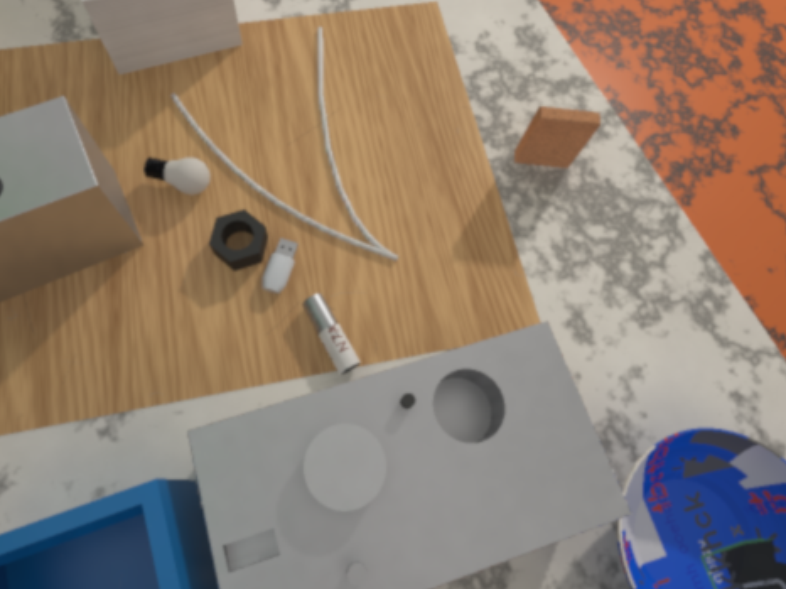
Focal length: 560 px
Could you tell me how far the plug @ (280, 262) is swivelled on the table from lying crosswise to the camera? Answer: 74°
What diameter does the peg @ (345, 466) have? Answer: 3.7 centimeters
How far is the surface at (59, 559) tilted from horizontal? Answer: 0°
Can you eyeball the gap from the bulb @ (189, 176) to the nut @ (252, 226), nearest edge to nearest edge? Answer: 2.6 centimeters
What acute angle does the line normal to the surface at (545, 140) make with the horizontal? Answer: 0°
